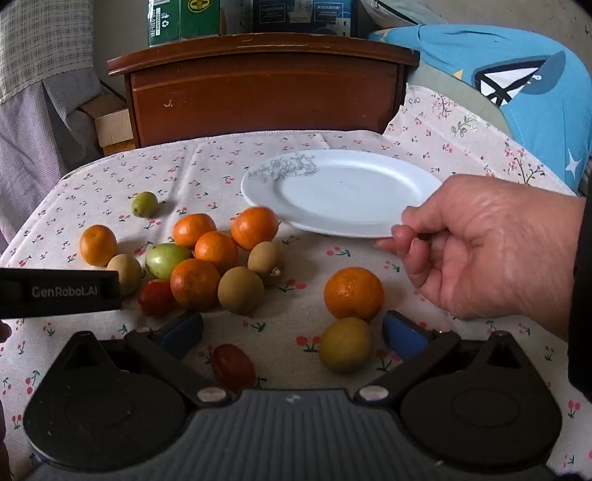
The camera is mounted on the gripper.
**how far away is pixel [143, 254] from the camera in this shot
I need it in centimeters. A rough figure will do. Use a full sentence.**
Relative to the camera, pixel [143, 254] sits at a depth of 20 centimeters.

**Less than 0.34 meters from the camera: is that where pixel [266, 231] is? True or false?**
true

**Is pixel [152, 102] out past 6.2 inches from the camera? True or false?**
true

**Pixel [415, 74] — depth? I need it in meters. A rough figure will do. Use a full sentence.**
Looking through the camera, pixel [415, 74] is about 0.36 meters away.

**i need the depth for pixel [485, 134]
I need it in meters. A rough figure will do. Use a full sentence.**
The estimated depth of pixel [485, 134] from the camera is 0.25 meters.

